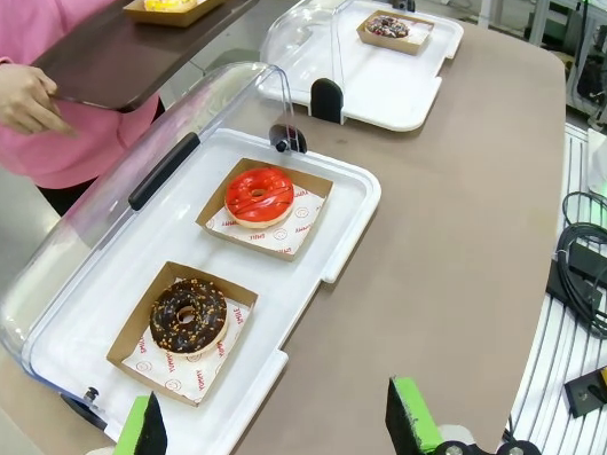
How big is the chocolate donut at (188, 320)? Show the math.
True size ≈ 8.9 cm
Edges: (150, 316), (226, 316)
Size in pixels = 226 − 150 = 76 px
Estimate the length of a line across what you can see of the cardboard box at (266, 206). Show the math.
True size ≈ 14.3 cm
Edges: (217, 190), (315, 223)
Size in pixels = √((315 − 217)² + (223 − 190)²) = 103 px
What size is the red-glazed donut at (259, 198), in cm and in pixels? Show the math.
True size ≈ 8.7 cm
Edges: (226, 197), (292, 197)
Size in pixels = 292 − 226 = 66 px
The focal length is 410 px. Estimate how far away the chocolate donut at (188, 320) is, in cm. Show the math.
Depth = focal length × true size ÷ size in pixels = 410 × 8.9 ÷ 76 = 48.0 cm
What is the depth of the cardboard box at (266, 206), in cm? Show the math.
Depth = focal length × true size ÷ size in pixels = 410 × 14.3 ÷ 103 = 56.9 cm
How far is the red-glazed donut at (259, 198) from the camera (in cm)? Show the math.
Depth = focal length × true size ÷ size in pixels = 410 × 8.7 ÷ 66 = 54.0 cm
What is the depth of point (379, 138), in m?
0.62
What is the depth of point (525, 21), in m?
2.26
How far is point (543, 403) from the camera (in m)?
0.50
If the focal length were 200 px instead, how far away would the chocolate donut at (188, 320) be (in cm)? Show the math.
Depth = focal length × true size ÷ size in pixels = 200 × 8.9 ÷ 76 = 23.4 cm
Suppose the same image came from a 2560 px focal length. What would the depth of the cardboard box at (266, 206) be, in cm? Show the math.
Depth = focal length × true size ÷ size in pixels = 2560 × 14.3 ÷ 103 = 355.4 cm
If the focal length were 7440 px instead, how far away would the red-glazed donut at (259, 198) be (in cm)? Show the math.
Depth = focal length × true size ÷ size in pixels = 7440 × 8.7 ÷ 66 = 980.7 cm
